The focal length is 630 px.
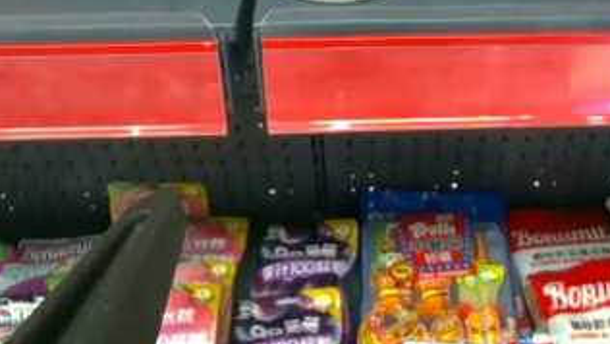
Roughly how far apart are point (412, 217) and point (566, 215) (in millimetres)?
182

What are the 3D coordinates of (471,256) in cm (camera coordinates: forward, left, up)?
(62.8, -17.3, -8.6)

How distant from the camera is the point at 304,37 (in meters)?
0.267

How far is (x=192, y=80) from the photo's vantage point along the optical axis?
0.274 meters

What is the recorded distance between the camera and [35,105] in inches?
11.19

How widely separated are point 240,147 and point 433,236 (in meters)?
0.229

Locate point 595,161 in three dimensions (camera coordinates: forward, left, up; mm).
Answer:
(685, -331, 13)

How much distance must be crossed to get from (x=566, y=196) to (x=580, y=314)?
184 millimetres

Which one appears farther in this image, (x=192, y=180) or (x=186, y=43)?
(x=192, y=180)

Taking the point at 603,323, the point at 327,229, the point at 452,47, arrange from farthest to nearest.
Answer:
the point at 327,229
the point at 603,323
the point at 452,47

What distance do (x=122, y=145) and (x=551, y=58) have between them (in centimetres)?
55.0

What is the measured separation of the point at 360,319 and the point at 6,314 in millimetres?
342

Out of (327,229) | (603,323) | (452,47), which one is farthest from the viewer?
(327,229)

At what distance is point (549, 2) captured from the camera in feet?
0.881

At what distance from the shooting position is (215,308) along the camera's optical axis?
0.604 metres

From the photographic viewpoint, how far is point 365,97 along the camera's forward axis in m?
0.267

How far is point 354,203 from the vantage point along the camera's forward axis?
72.1cm

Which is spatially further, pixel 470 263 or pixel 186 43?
pixel 470 263

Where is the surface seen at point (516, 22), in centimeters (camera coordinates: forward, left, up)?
(25.5, -8.7, 6.1)

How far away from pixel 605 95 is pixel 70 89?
0.224m

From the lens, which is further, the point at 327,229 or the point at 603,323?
the point at 327,229

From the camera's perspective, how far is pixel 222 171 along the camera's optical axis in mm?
717

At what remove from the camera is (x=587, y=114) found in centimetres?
26.1
